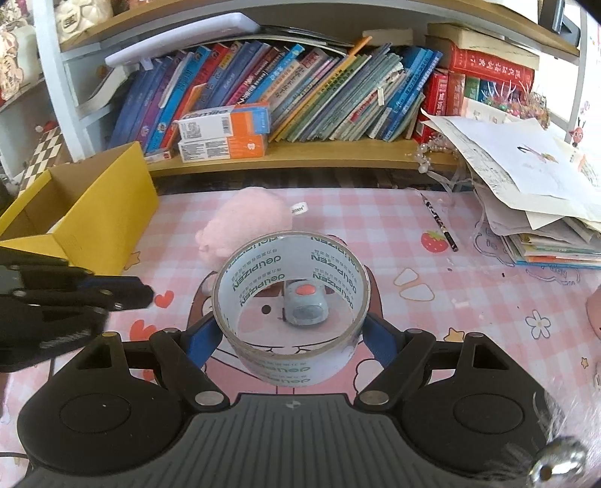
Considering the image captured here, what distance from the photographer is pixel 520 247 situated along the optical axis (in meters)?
0.273

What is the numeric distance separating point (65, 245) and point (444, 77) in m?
0.578

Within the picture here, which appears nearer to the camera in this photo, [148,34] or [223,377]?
[223,377]

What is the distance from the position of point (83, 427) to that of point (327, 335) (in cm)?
23.0

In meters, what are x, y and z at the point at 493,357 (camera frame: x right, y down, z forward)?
(0.062, 0.033, 0.065)

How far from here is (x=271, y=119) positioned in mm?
443

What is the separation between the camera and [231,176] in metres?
0.527

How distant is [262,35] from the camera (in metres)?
0.345

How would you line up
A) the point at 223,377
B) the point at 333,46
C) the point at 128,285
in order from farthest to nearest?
the point at 333,46
the point at 223,377
the point at 128,285

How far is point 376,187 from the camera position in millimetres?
524

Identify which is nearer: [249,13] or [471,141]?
[471,141]

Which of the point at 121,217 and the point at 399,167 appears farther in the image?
the point at 399,167

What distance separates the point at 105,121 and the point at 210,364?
20.94 inches

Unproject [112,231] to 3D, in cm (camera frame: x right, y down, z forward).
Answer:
(-22.7, -2.4, 30.4)

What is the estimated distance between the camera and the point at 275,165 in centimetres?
43.4

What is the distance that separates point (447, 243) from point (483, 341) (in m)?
0.293

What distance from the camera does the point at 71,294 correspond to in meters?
0.122

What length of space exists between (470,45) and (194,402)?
0.549 meters

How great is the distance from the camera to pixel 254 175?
54.1 centimetres

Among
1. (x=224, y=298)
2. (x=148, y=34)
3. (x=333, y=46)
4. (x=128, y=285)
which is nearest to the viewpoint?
(x=224, y=298)

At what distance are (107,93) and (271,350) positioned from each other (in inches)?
19.25

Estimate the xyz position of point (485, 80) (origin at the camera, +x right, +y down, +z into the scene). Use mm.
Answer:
(382, -334, 378)

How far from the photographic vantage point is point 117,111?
0.445 meters
